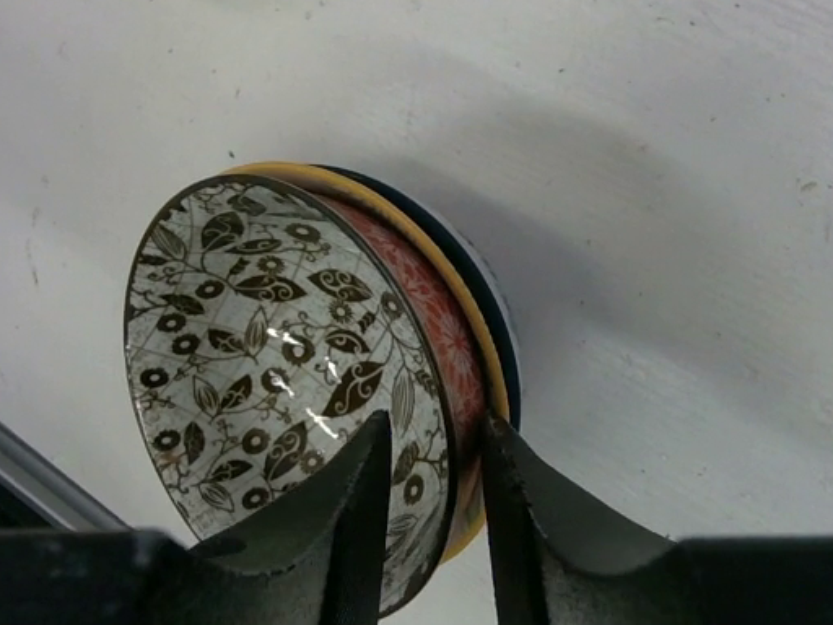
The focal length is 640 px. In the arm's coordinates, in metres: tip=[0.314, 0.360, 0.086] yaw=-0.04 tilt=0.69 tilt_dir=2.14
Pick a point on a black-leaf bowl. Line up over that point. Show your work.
Black-leaf bowl: pixel (269, 340)
Going straight down, the gripper lands at: (536, 323)
Error right in the image ~ -0.078 m
Error up in the image ~ -0.005 m
Image right, in the arm's axes = (cos(yaw), sin(yaw)) = (cos(-0.04), sin(-0.04)) = (0.999, -0.040)
Image up, in the arm's axes = (-sin(yaw), cos(yaw)) = (0.040, 0.999)
Move = error right * image right + error up * image up = -0.078 * (0.999, -0.040) + (-0.005) * (0.040, 0.999) = (-0.078, -0.002) m
Goal = tip + move = (0.314, 0.360) + (-0.078, -0.002) = (0.236, 0.358) m
Distance to move = sqrt((-0.078)**2 + (-0.002)**2) = 0.078 m
Lined up to begin with (within 0.02 m)? 0.078 >= 0.02, so no
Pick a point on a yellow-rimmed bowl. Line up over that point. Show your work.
Yellow-rimmed bowl: pixel (472, 495)
Going straight down, the gripper lands at: (536, 323)
Error right in the image ~ 0.009 m (as if seen from straight overhead; perspective puts the point's pixel left of the landing spot)
Error up in the image ~ -0.021 m
Image right, in the arm's axes = (cos(yaw), sin(yaw)) = (cos(-0.04), sin(-0.04)) = (0.999, -0.040)
Image up, in the arm's axes = (-sin(yaw), cos(yaw)) = (0.040, 0.999)
Move = error right * image right + error up * image up = 0.009 * (0.999, -0.040) + (-0.021) * (0.040, 0.999) = (0.008, -0.021) m
Goal = tip + move = (0.314, 0.360) + (0.008, -0.021) = (0.322, 0.339) m
Distance to move = sqrt(0.008**2 + (-0.021)**2) = 0.022 m
Lined up to begin with (within 0.02 m)? 0.022 >= 0.02, so no
